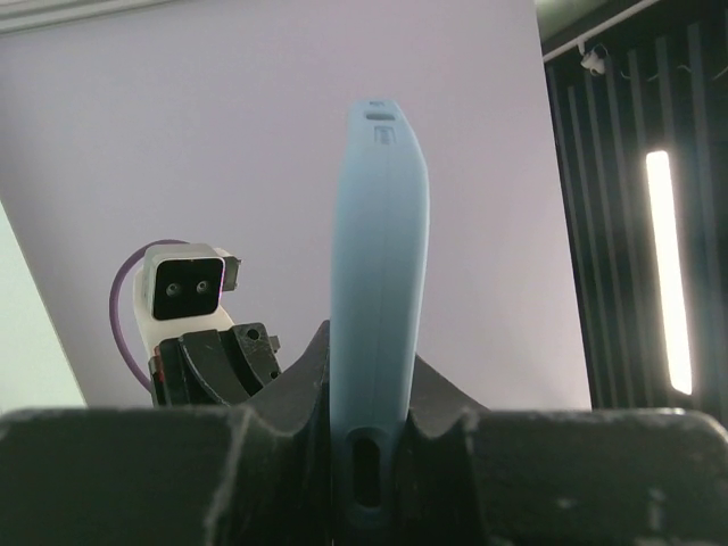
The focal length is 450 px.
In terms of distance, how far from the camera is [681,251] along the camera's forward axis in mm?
1952

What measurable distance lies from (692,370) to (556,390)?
1.609 meters

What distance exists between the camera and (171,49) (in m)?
0.717

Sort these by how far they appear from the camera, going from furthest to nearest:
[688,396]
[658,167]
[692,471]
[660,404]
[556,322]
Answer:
1. [660,404]
2. [688,396]
3. [658,167]
4. [556,322]
5. [692,471]

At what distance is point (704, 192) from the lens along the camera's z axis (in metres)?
1.783

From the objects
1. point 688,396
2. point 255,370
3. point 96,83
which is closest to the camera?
point 255,370

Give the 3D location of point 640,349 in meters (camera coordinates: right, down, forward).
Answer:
(1.479, 0.396, 2.387)

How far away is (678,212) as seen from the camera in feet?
6.275

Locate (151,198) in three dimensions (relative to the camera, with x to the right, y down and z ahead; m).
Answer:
(-0.364, -0.132, 0.744)

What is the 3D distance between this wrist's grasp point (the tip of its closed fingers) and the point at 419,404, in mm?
71

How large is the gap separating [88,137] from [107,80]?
3.79 inches

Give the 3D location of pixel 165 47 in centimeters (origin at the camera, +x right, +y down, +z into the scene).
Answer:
(-32.9, -37.3, 71.5)

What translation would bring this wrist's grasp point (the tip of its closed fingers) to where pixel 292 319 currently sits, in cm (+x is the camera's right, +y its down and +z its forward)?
(-13.7, 6.1, 67.1)

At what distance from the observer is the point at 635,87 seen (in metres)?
1.883

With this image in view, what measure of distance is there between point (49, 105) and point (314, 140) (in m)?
0.420

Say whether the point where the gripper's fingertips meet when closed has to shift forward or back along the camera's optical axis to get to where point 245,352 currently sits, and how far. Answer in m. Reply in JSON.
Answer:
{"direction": "forward", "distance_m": 0.113}

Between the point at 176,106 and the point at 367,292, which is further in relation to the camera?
the point at 176,106

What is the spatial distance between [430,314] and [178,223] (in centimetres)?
49.2

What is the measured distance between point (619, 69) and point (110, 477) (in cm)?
242.7

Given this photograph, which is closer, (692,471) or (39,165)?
(692,471)

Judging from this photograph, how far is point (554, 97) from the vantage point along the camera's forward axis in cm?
238.6

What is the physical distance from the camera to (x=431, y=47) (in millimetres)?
787

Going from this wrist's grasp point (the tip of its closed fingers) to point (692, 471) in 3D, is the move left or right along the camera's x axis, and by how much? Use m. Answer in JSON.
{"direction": "right", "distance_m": 0.025}

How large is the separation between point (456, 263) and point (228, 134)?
47.8 cm

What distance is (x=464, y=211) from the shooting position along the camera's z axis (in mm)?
852

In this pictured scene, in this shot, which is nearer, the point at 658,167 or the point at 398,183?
the point at 398,183

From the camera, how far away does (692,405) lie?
2.163 metres
